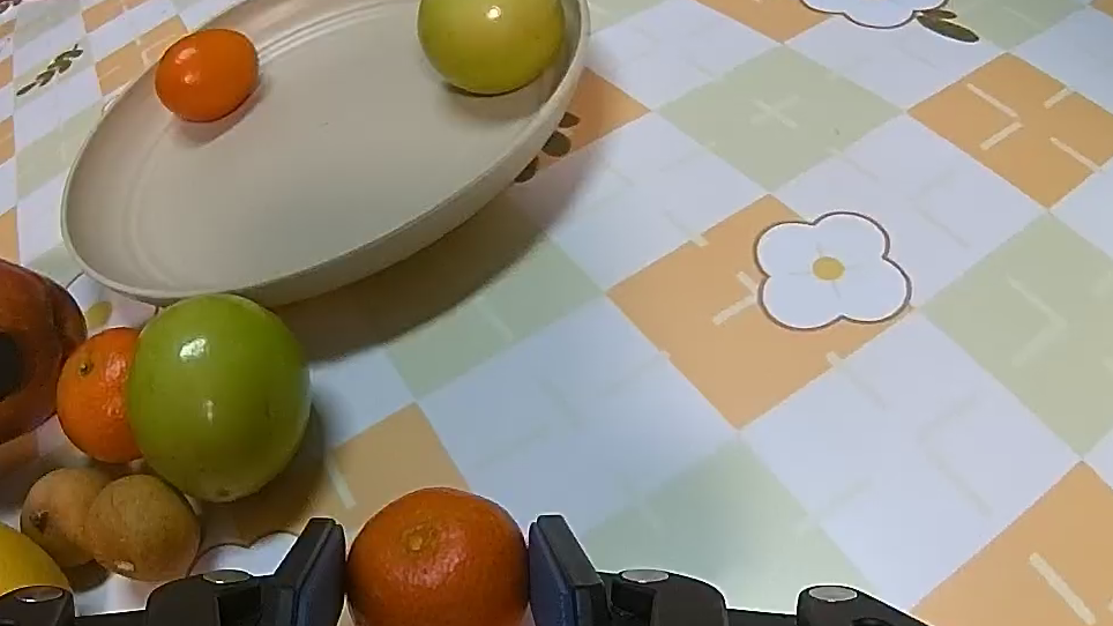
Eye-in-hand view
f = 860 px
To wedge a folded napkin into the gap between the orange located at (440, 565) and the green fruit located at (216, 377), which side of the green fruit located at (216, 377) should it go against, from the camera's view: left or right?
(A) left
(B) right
(B)
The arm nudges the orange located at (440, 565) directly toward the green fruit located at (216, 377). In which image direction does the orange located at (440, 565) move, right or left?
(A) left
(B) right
(A)
